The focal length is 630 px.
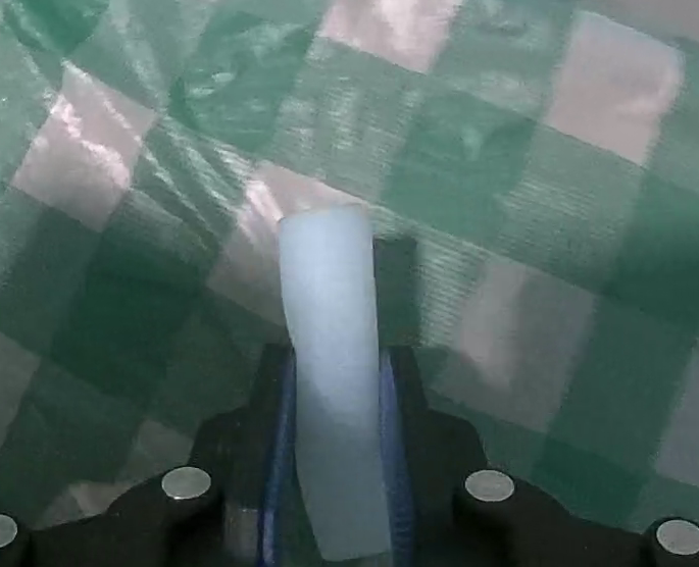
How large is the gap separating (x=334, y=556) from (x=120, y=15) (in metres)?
0.146

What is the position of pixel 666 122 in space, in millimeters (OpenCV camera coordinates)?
(81, -39, 142)

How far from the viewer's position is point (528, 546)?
0.218ft

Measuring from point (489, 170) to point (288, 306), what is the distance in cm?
5.9

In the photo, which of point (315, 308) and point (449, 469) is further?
point (315, 308)

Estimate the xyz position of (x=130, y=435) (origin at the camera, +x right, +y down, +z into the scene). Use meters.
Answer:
(-0.051, 0.037, 0.140)

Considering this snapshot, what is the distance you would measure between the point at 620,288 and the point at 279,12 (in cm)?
11.1

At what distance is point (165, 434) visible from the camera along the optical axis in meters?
0.141

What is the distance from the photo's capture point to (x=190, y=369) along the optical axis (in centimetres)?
14.4

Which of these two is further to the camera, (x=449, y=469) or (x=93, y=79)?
(x=93, y=79)

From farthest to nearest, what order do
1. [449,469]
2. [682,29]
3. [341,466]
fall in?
[682,29] → [341,466] → [449,469]

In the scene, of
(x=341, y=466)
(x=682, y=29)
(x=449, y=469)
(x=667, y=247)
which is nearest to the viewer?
(x=449, y=469)

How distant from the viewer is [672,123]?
14.2 centimetres

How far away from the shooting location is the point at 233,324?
0.477 feet

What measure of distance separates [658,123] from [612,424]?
7.6 cm

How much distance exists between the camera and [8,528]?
6.5 centimetres

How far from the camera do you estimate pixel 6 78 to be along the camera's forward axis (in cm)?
14.8

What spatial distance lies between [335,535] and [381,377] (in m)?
0.038

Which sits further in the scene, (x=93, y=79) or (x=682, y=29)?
(x=682, y=29)

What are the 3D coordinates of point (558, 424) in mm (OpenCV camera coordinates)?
(50, 34, 142)

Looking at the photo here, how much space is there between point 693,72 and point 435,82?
0.069m

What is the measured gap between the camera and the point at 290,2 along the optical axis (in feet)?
0.492

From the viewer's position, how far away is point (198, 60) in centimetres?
15.1
